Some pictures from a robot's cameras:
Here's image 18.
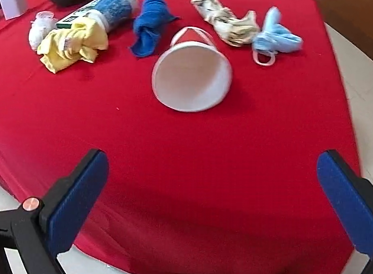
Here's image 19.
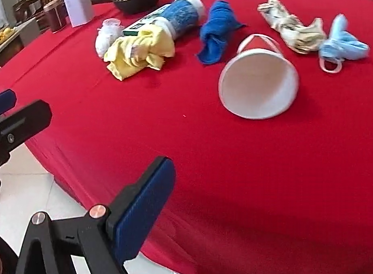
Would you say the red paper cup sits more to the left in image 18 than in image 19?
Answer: Yes.
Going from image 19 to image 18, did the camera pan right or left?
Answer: Right.
